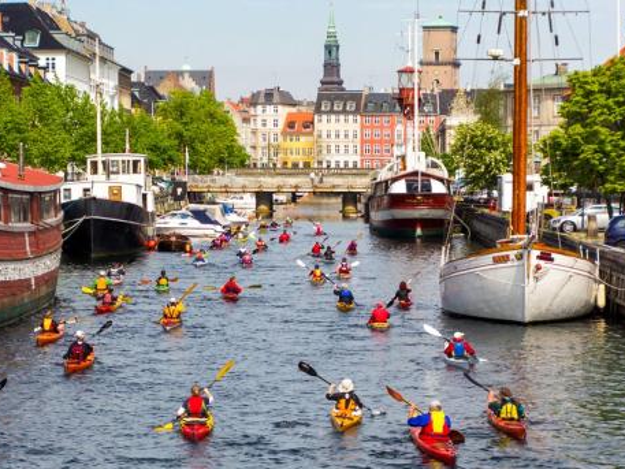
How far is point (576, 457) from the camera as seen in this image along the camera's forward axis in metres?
31.9

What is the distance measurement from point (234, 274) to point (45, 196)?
65.2 feet

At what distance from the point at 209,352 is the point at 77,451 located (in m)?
14.8

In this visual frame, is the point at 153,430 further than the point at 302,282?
No

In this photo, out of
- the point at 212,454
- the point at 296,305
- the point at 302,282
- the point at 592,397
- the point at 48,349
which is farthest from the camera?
the point at 302,282

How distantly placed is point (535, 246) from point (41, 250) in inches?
816

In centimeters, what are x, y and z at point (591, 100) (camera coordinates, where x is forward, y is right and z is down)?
(7790, 1594, -766)

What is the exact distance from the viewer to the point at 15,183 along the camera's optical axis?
52.2 metres

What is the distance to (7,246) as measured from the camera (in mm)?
50049

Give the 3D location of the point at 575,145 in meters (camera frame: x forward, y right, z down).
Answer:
(78.25, 15.08, -5.11)

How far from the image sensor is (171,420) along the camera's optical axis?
117 ft

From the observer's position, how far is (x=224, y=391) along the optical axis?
39.4 meters

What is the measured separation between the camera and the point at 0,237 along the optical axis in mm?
49017

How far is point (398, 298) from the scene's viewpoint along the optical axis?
196 feet

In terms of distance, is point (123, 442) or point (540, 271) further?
point (540, 271)

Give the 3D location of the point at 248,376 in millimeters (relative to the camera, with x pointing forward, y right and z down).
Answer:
(41927, -1993, 4410)

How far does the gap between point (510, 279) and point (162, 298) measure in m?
19.5

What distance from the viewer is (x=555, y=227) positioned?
250 feet

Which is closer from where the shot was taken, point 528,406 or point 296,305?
point 528,406

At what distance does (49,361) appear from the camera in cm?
4394

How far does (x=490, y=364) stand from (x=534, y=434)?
9.55 m

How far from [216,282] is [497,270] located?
25012 mm

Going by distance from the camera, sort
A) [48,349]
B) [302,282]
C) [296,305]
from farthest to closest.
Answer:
[302,282]
[296,305]
[48,349]
